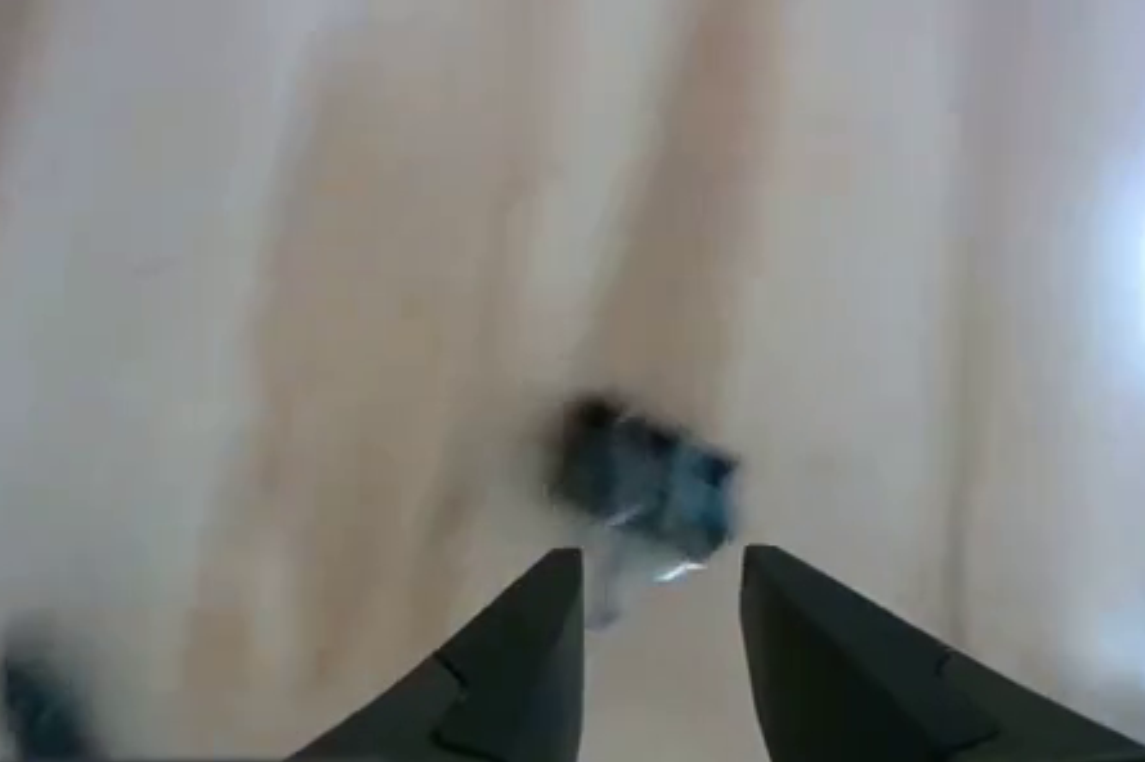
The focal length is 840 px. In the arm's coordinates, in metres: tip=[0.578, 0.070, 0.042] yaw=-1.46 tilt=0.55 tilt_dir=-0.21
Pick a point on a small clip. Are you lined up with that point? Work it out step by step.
Small clip: pixel (644, 480)
Spot straight below the gripper: (606, 592)
Gap right in the image ~ 0.005 m
Gap up in the image ~ 0.021 m
Image right, in the arm's axes = (cos(yaw), sin(yaw)) = (cos(-1.46), sin(-1.46)) = (0.111, -0.994)
Image up, in the arm's axes = (-sin(yaw), cos(yaw)) = (0.994, 0.111)
Move = gap right * image right + gap up * image up = 0.005 * (0.111, -0.994) + 0.021 * (0.994, 0.111) = (0.021, -0.003) m
New position = tip + move = (0.578, 0.070) + (0.021, -0.003) = (0.599, 0.067) m
Distance to move = sqrt(0.021**2 + (-0.003)**2) = 0.021 m
Lined up (within 0.02 m)? 0.021 >= 0.02, so no
